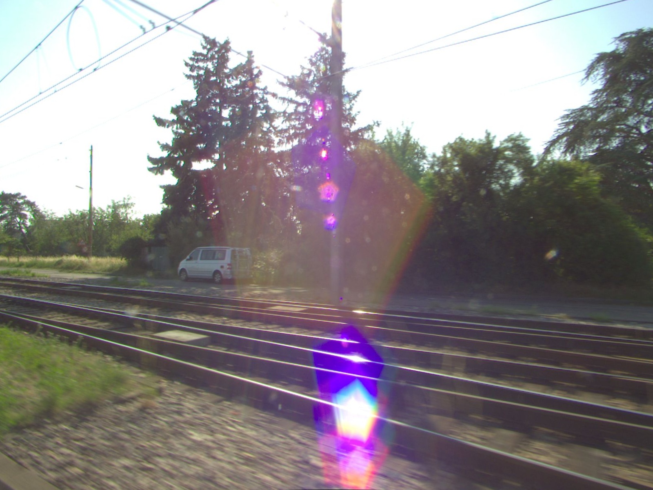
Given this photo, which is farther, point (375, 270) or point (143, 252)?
point (143, 252)

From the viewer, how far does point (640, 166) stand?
2203 cm

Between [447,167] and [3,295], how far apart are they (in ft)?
56.8

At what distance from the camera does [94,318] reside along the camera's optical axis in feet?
33.3

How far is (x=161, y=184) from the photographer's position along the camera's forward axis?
3870 cm

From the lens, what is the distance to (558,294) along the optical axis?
47.0 ft

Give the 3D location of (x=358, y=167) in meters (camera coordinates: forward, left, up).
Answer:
(19.44, -1.55, 3.58)

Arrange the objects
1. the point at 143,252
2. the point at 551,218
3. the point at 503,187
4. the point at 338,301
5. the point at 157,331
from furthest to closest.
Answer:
the point at 143,252, the point at 503,187, the point at 551,218, the point at 338,301, the point at 157,331

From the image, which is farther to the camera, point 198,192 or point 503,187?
point 198,192

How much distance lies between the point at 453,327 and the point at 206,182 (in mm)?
30695

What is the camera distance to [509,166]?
629 inches

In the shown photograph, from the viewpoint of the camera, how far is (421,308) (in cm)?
1077

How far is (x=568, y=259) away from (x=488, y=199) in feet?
12.7

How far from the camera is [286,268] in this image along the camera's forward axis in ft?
70.6

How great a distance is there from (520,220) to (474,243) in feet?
6.51

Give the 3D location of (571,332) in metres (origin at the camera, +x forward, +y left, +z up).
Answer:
(7.64, -4.74, -1.64)

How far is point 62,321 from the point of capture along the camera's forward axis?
344 inches

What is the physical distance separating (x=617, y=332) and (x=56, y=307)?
551 inches

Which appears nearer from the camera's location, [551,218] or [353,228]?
[551,218]

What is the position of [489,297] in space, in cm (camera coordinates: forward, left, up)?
(1518, -622, -192)

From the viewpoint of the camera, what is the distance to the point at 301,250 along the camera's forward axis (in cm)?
2291

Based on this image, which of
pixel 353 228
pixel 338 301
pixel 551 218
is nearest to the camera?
pixel 338 301

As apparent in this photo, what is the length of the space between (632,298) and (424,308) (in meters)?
7.78
